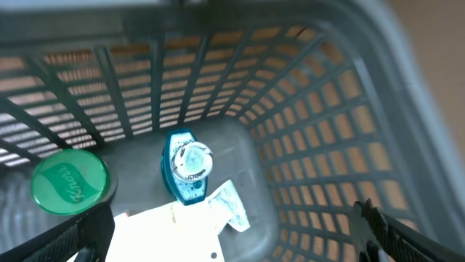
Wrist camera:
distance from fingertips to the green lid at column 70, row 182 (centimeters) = 21.1
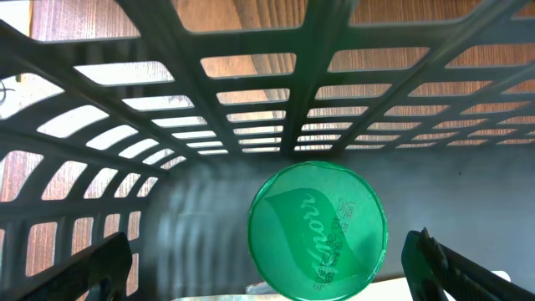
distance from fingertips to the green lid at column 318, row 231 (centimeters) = 3.8
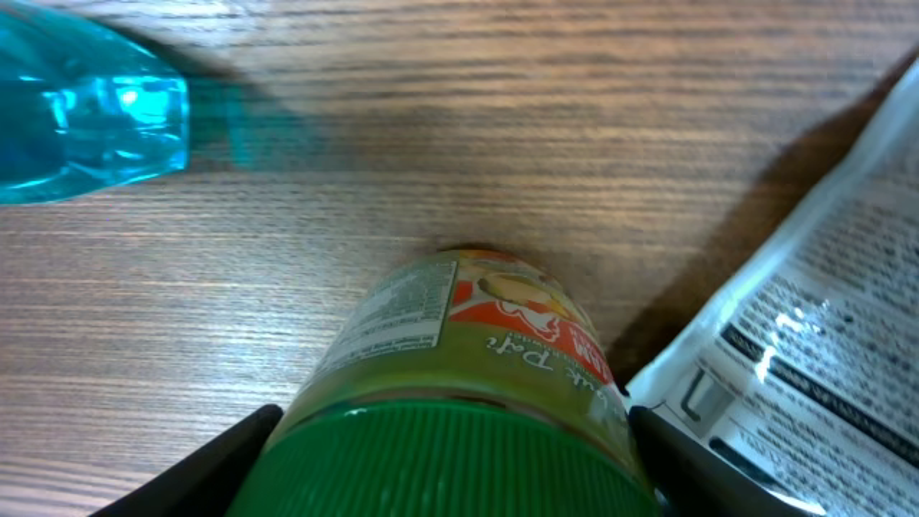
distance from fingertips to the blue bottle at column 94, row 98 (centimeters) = 9.4
